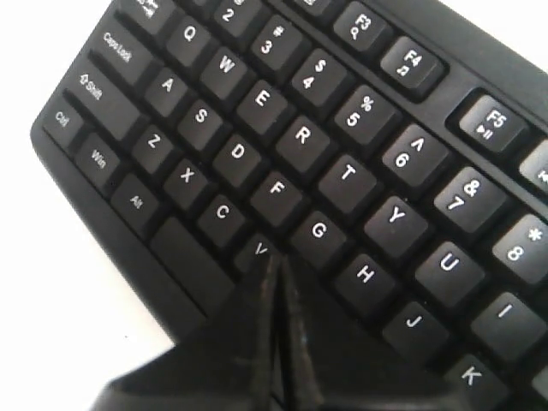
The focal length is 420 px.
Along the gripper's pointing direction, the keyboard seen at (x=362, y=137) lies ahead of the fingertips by 2.7 centimeters.
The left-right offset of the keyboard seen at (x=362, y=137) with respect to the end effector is 2.6 centimeters to the right.
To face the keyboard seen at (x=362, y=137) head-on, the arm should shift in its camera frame up.
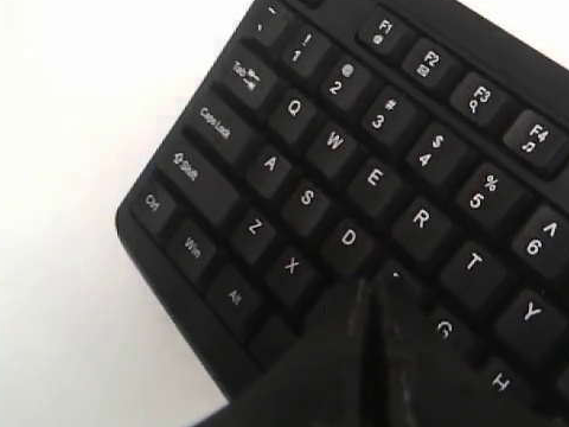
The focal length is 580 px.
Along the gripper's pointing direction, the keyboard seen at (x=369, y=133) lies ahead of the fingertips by 7.2 centimeters.
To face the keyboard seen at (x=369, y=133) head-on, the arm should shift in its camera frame up.
